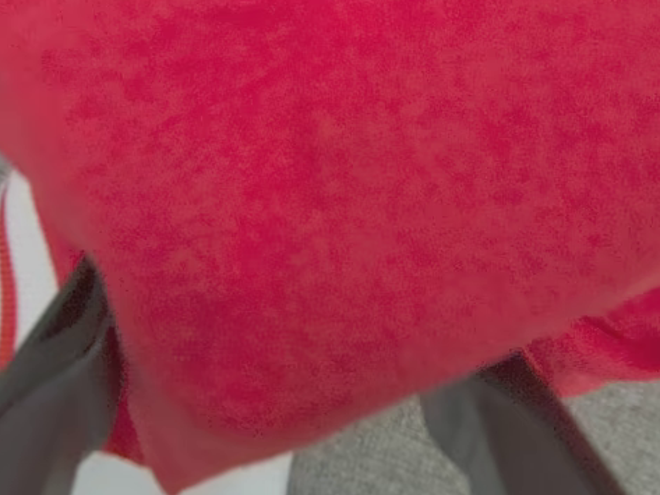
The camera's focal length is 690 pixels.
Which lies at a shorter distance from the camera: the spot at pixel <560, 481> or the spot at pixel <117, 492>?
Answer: Checking the spot at pixel <560, 481> against the spot at pixel <117, 492>, the one with less depth is the spot at pixel <560, 481>.
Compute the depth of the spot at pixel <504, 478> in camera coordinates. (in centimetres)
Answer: The picture puts the spot at pixel <504, 478> at a depth of 7.8 centimeters.
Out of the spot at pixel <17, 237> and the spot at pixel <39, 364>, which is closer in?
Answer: Comparing the spot at pixel <17, 237> and the spot at pixel <39, 364>, the smaller distance from the camera belongs to the spot at pixel <39, 364>.
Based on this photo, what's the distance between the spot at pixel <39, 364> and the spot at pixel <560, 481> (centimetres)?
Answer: The actual distance between the spot at pixel <39, 364> and the spot at pixel <560, 481> is close to 5.7 centimeters.
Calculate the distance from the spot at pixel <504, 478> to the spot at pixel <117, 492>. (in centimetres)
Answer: The segment joining the spot at pixel <504, 478> and the spot at pixel <117, 492> has a length of 7.0 centimeters.
